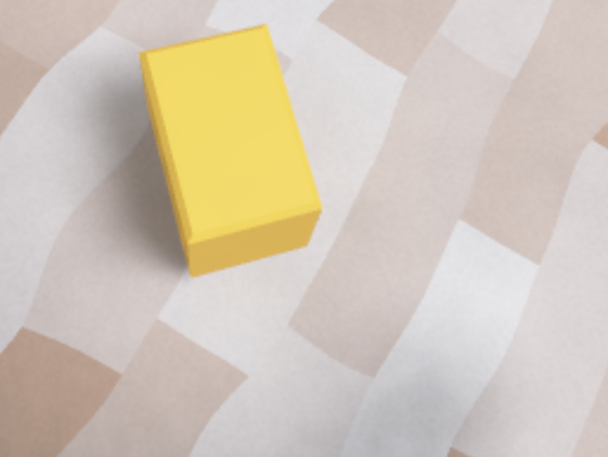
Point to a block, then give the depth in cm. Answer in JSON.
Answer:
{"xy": [230, 150], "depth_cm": 14.3}

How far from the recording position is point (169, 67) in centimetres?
14.5

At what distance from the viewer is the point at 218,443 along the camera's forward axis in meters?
0.160

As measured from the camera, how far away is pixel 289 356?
164 mm

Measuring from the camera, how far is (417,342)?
16.6cm

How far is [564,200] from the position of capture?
174mm

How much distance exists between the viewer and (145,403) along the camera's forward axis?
161 millimetres

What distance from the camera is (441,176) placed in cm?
17.3
